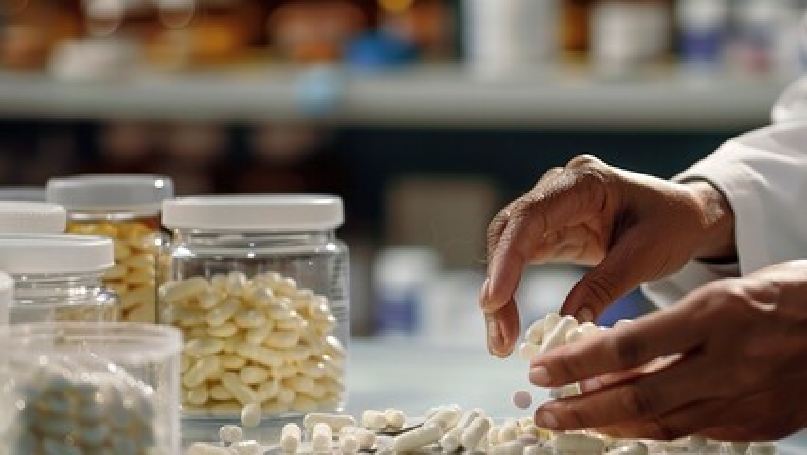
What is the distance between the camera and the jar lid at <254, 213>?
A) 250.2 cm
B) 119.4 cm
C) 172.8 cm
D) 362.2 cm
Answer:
B) 119.4 cm
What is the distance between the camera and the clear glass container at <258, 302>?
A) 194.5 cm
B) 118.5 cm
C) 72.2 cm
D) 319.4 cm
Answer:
B) 118.5 cm
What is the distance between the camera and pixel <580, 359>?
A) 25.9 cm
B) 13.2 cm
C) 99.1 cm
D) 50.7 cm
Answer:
C) 99.1 cm
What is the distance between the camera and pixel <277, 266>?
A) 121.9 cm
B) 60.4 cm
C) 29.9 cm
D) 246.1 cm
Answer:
A) 121.9 cm
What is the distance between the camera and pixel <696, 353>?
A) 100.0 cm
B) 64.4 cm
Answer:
A) 100.0 cm
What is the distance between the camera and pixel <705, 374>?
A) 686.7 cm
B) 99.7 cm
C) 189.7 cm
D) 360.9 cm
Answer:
B) 99.7 cm
